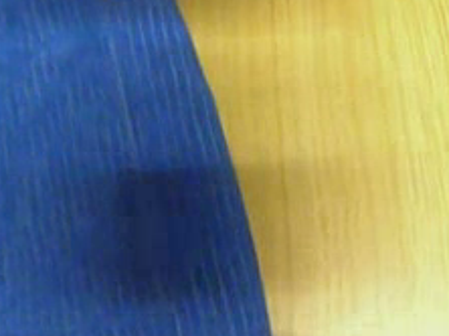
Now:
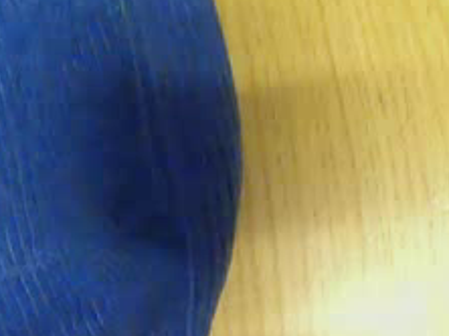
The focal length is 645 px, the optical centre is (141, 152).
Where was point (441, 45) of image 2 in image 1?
[386, 172]
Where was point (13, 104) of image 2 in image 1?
out of view
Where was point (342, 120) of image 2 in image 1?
[284, 234]
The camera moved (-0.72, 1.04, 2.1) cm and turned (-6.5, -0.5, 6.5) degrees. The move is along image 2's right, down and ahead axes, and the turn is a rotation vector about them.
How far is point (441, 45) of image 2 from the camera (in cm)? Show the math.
Match in image 1: (386, 172)
Lens distortion: too large to triangulate
Depth ≈ 15.4 cm
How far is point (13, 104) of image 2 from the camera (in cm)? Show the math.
Match in image 1: out of view, so can't triangulate
Depth ≈ 15.8 cm
